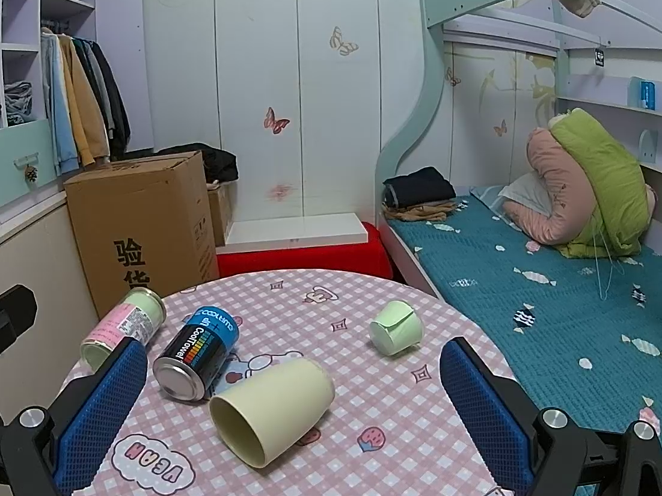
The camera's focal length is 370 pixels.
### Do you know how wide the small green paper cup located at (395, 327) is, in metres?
0.064

